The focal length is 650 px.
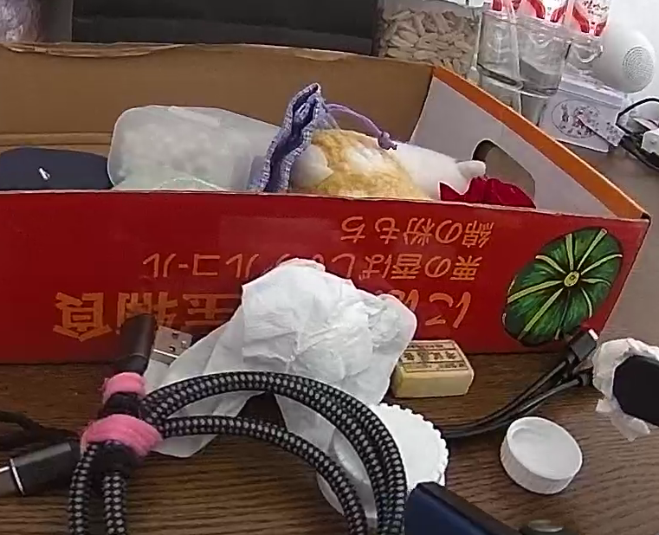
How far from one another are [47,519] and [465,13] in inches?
21.47

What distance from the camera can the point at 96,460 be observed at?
15.8cm

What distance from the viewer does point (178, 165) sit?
28.2 centimetres

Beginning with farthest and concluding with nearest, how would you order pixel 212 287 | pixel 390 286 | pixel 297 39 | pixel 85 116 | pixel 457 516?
pixel 297 39
pixel 85 116
pixel 390 286
pixel 212 287
pixel 457 516

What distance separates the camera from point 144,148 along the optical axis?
0.929 ft

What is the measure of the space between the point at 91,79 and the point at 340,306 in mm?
262

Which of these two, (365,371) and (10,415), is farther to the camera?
(365,371)

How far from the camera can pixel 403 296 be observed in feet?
0.776

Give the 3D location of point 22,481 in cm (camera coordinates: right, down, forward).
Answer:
(-8.5, 6.0, 16.0)

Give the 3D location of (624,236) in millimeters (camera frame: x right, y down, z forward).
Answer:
(126, -15, 255)

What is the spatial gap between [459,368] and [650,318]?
0.558 feet

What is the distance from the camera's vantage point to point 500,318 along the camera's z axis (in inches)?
10.17

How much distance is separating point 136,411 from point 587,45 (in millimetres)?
680

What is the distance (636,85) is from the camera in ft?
2.274

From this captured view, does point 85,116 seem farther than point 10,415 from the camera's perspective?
Yes

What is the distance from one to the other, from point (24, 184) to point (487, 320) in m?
0.204

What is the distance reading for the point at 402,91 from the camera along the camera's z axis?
1.441ft

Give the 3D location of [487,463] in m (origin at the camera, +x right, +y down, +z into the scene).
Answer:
(0.058, 0.067, 0.216)

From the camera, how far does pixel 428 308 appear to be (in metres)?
0.244

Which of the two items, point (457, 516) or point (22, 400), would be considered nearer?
point (457, 516)

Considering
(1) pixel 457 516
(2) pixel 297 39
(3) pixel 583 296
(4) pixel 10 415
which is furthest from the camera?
(2) pixel 297 39

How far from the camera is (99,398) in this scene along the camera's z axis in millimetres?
205

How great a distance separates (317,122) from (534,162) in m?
0.130
